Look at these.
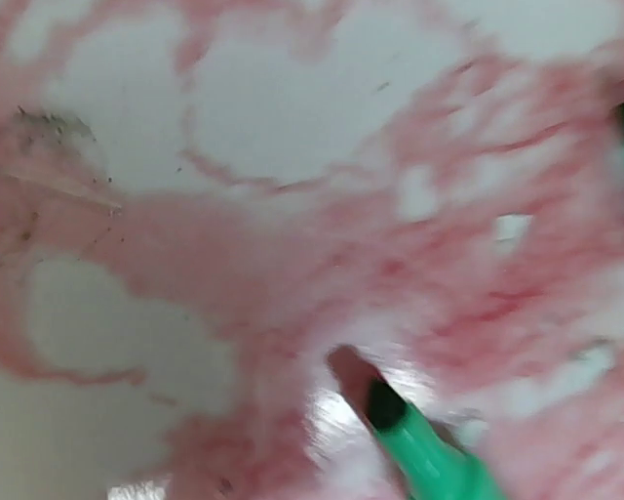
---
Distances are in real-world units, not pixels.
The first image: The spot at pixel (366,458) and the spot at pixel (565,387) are 4.3 centimeters apart.
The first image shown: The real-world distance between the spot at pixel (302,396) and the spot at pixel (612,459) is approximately 8.1 centimeters.
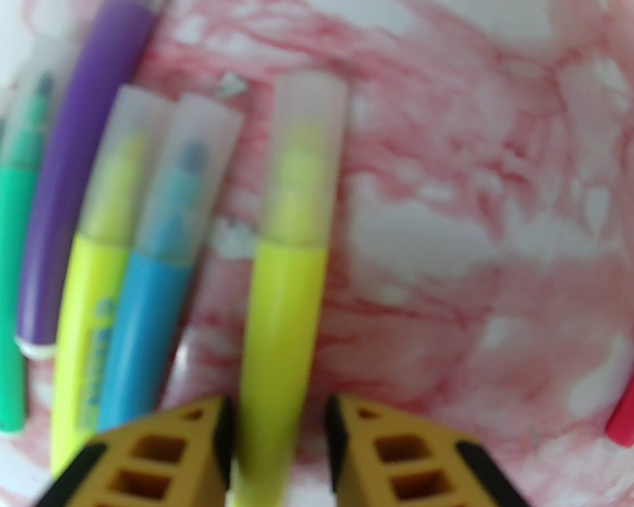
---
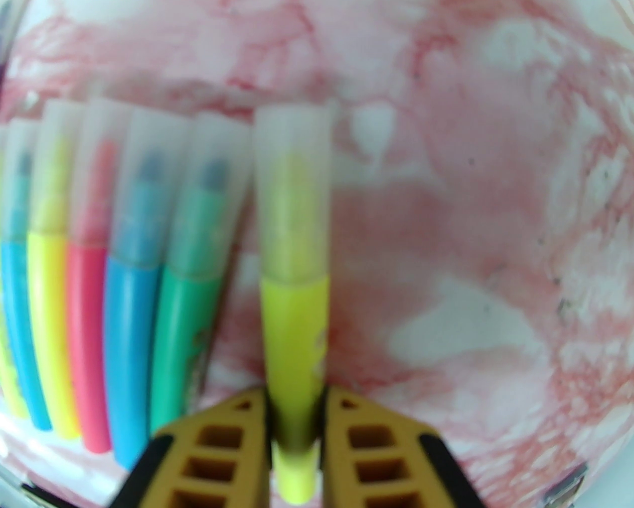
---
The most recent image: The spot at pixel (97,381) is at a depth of 8.2 centimeters.
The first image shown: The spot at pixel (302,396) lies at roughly 10.2 centimeters from the camera.
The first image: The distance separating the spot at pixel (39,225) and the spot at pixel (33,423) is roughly 3.0 centimeters.
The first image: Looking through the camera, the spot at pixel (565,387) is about 12.1 centimeters away.
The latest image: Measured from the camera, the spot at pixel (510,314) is 9.4 centimeters away.
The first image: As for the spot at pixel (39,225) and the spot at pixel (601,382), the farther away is the spot at pixel (601,382).
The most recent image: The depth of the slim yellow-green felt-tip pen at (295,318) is 7.0 centimeters.
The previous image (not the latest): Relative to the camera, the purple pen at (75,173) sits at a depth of 7.6 centimeters.
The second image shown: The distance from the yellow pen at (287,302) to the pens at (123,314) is 3.8 centimeters.
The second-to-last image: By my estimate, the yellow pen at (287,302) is 7.8 centimeters from the camera.
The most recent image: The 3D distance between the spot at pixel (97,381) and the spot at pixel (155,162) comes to 7.0 centimeters.
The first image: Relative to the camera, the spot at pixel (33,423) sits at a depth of 8.9 centimeters.
